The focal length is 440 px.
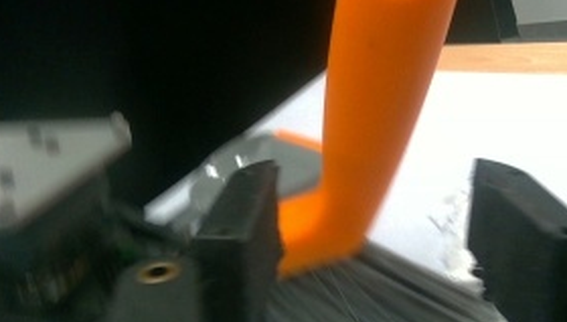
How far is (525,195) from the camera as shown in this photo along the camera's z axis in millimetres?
79

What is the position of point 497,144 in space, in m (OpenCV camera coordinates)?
(0.176, -0.013, 0.344)

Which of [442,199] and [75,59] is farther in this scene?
[75,59]

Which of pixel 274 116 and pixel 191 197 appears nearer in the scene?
pixel 191 197

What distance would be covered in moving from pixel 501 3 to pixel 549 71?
158.5 cm

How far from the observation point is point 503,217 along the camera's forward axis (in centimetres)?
8.0

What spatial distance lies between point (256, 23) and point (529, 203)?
0.793m

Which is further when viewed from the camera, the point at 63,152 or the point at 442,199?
the point at 442,199

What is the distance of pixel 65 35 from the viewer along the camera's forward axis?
27.37 inches

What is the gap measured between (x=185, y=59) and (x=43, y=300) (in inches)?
25.22

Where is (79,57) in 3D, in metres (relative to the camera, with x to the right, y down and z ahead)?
(-0.305, -0.156, 0.708)

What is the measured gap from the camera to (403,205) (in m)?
0.345

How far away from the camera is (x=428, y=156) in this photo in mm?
379

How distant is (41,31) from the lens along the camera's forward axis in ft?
2.236

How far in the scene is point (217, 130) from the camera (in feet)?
2.693

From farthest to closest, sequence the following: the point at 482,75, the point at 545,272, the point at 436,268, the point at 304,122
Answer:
the point at 304,122, the point at 482,75, the point at 436,268, the point at 545,272

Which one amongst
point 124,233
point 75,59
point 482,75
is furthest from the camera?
point 75,59

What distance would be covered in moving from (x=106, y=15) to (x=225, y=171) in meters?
0.362

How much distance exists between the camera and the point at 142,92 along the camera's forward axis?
0.754 m

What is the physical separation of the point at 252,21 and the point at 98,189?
2.235 feet

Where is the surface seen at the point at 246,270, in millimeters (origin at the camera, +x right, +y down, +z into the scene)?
(-6, 18, 73)

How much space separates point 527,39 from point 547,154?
174.6 cm

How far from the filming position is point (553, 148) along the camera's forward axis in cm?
30.8
